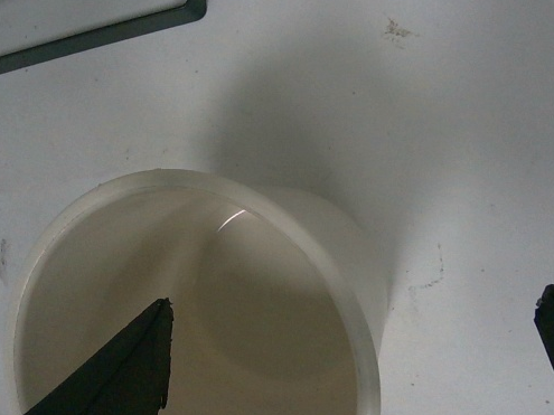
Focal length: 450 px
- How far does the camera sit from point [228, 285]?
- 7.7 in
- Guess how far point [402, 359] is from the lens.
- 7.0 in
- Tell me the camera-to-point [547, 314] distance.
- 3.7 in
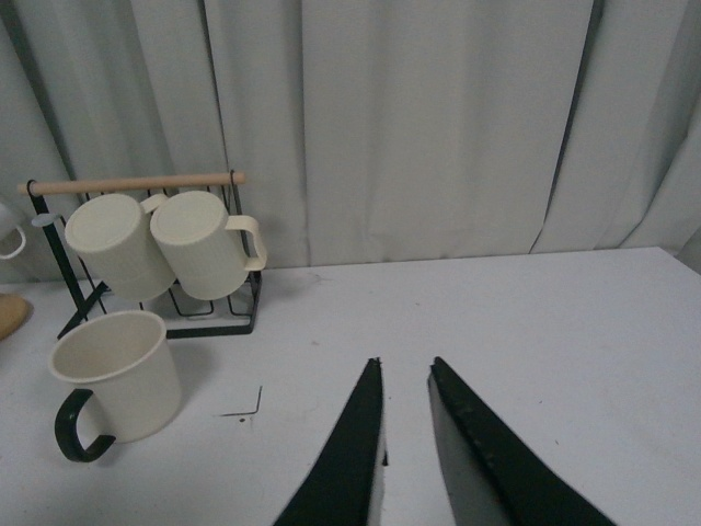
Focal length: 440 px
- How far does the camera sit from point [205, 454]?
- 15.1 in
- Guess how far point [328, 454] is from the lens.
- 2.7 in
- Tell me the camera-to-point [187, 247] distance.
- 16.6 in
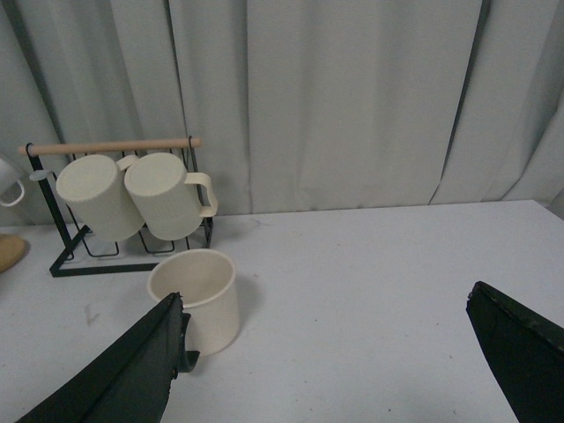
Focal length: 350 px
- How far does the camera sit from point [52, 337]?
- 16.6 in
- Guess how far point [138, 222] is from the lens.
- 19.3 in
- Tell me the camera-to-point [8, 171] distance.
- 20.1 in
